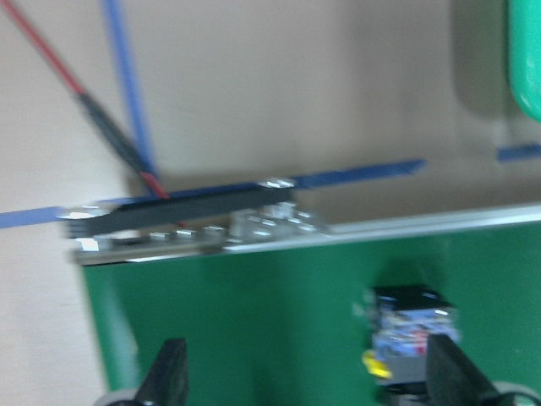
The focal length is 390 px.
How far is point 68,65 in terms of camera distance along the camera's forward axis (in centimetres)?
24.5

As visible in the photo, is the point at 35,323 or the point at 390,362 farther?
the point at 35,323

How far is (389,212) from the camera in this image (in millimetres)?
279

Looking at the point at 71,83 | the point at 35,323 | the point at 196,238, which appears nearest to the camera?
the point at 196,238

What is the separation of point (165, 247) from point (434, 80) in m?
0.204

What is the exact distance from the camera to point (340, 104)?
0.857 feet

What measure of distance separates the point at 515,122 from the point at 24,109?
32.7 cm

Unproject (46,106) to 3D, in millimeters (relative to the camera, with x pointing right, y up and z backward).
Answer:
(-145, 63, -249)

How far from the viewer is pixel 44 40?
241mm

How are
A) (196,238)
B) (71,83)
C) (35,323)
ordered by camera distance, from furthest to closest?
(35,323), (71,83), (196,238)

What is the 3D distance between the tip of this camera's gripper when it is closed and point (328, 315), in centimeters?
5.6

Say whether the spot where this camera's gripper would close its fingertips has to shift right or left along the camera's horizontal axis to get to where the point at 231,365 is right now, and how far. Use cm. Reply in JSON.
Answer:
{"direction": "left", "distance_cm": 3.5}

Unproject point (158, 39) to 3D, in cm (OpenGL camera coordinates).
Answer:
(-7.2, 10.4, -24.6)

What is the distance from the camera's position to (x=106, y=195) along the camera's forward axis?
264 mm

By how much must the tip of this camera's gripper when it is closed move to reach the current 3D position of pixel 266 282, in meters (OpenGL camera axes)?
(-0.016, 0.017, -0.046)

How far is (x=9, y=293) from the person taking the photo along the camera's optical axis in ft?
0.899

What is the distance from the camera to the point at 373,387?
0.224 m

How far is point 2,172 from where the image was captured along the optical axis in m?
0.257

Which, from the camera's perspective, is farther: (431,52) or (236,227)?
(431,52)

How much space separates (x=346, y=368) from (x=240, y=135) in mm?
157

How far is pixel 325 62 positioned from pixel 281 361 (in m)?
0.186

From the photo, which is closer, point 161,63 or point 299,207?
point 161,63

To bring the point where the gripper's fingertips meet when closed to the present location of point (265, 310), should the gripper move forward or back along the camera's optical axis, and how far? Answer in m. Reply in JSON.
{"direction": "forward", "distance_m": 0.049}

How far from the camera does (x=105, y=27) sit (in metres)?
0.242

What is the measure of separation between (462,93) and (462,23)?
45 mm

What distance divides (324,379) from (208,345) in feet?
0.223

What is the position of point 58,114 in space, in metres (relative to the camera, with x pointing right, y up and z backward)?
(-0.137, 0.058, -0.251)
